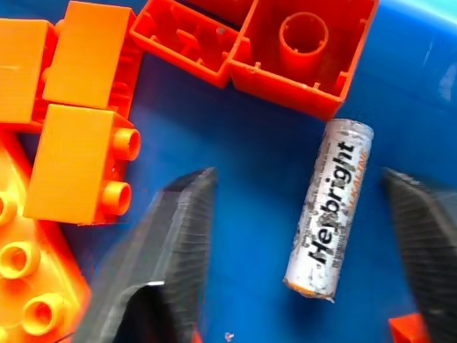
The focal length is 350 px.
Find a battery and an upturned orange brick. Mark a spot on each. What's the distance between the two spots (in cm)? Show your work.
Battery: pixel (329, 207), depth ≈ 9.7 cm
Upturned orange brick: pixel (300, 40), depth ≈ 10.8 cm
Gap across the image ≈ 5.1 cm
Depth gap = 10.8 - 9.7 = 1.1 cm
Distance = √(gap across the image² + depth gap²) = √(5.1² + 1.1²) = 5.2 cm
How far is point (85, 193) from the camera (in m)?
0.096
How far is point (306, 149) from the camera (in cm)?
11.5
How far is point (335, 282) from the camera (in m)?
0.095
